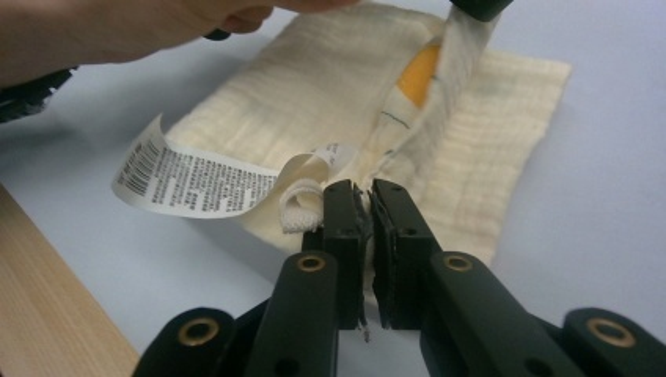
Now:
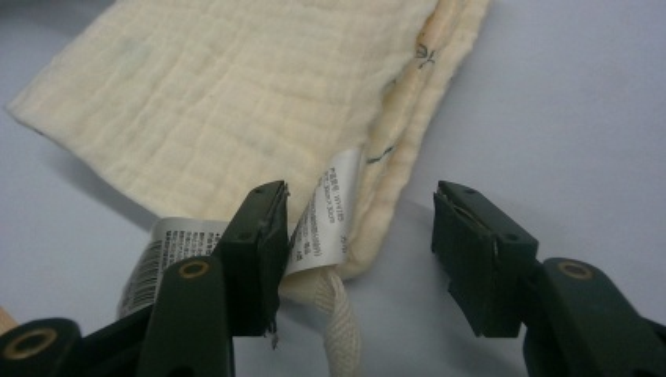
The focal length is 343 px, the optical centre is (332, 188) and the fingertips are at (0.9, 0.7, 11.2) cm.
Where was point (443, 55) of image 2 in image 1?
[518, 138]
